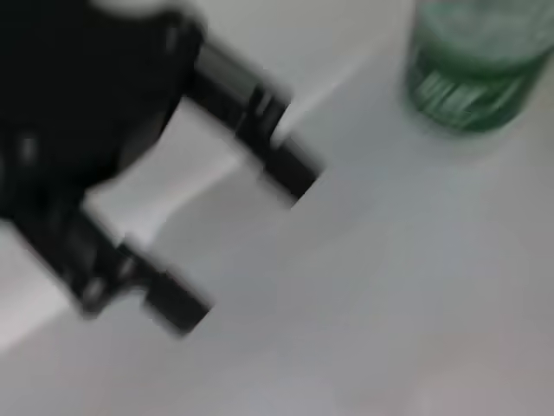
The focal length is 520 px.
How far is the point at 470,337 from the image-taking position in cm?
23.1

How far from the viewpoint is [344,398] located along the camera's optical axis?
0.231 m

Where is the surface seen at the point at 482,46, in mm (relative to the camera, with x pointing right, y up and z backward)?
(72, 58, -190)

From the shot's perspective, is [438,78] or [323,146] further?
[323,146]

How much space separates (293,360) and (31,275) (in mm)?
141

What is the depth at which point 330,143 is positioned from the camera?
0.268 m

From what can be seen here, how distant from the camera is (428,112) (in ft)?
0.778

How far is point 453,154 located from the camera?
25.7cm

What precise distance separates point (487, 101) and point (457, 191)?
0.052m

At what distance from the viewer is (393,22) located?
0.929 feet

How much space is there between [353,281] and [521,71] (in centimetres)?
11.3

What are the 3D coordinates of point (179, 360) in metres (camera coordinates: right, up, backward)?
(-0.048, -0.071, -0.247)

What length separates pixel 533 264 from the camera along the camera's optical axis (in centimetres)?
23.6

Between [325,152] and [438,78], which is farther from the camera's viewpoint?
[325,152]

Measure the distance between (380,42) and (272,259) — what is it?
0.426 feet

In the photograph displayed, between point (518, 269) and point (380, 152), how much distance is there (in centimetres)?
8.3

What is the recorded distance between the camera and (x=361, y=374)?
0.233m

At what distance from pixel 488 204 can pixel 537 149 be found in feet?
0.119

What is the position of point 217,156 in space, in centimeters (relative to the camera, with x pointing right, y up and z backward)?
(-3.4, 2.8, -27.5)

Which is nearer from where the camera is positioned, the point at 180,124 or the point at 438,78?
the point at 438,78

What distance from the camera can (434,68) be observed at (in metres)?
0.213
